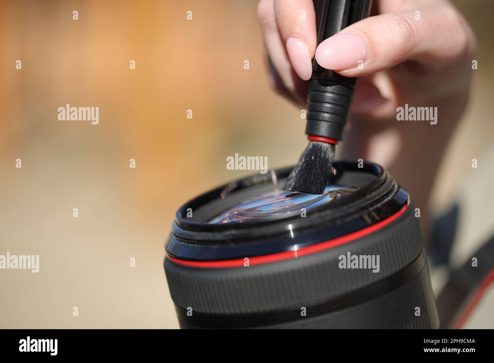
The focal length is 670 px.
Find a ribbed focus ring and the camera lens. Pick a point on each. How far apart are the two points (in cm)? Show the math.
Ribbed focus ring: pixel (295, 275), depth ≈ 19.6 cm
Camera lens: pixel (301, 254), depth ≈ 19.7 cm
Difference in the image plane ≈ 0.6 cm
Depth difference = 19.7 − 19.6 = 0.1 cm
Straight-line distance = √(difference in the image plane² + depth difference²) = √(0.6² + 0.1²) = 0.6 cm
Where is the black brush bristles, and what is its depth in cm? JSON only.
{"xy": [312, 169], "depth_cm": 23.3}
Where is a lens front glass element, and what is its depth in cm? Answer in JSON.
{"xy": [279, 204], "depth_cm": 23.8}
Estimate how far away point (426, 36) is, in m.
0.253
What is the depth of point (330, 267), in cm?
19.7
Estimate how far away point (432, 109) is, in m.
0.328
